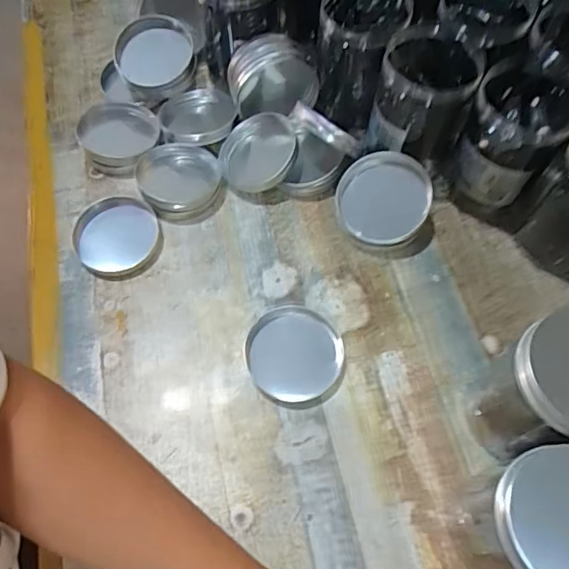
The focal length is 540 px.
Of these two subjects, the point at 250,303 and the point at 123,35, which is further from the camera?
the point at 123,35

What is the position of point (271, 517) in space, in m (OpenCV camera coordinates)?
(-0.013, 0.207, 0.483)

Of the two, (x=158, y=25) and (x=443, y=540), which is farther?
(x=158, y=25)

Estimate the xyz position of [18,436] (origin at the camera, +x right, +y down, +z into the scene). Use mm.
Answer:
(-153, 87, 302)

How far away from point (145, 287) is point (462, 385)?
0.341 m

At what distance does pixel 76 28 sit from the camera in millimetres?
737

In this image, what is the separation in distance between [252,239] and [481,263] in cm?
25.0

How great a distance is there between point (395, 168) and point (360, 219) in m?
0.065

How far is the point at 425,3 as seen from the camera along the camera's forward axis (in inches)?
22.80

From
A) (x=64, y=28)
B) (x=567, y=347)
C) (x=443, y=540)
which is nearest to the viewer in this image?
(x=567, y=347)

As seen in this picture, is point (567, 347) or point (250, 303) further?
point (250, 303)

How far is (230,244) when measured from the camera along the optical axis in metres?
0.600

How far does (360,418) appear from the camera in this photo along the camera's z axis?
0.521 m

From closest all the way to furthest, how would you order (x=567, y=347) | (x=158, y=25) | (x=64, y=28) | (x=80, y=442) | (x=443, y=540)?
(x=80, y=442)
(x=567, y=347)
(x=443, y=540)
(x=158, y=25)
(x=64, y=28)

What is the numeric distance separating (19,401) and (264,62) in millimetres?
457

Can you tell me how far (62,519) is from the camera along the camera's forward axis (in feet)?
1.004

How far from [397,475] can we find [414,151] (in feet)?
1.092

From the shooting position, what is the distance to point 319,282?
0.584 metres

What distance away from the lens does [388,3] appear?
57.3 cm

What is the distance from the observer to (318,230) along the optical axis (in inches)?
24.15

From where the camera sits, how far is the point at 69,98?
689 millimetres

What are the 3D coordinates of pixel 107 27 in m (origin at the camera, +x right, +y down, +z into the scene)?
(-0.242, -0.351, 0.718)

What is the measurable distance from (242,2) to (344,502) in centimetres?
51.0
